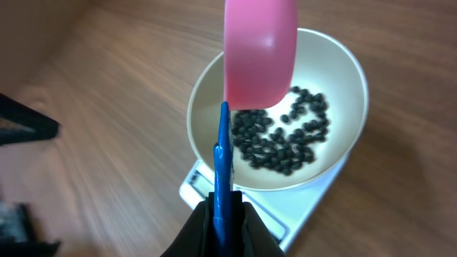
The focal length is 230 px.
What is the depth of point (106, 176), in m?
0.416
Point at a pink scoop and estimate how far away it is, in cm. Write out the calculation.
Pixel: (260, 20)
Edge pixels: (224, 54), (294, 54)
Size in pixels = 294 - 224 = 70 px
Real size ≈ 3.5 cm
Distance = focal length * real size / size in pixels = 230 * 3.5 / 70 = 11.5 cm
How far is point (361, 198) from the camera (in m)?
0.244
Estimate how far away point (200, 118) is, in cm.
26.0
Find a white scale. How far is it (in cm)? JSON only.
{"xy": [284, 207], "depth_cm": 25.1}
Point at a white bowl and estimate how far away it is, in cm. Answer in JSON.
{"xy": [329, 74], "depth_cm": 23.7}
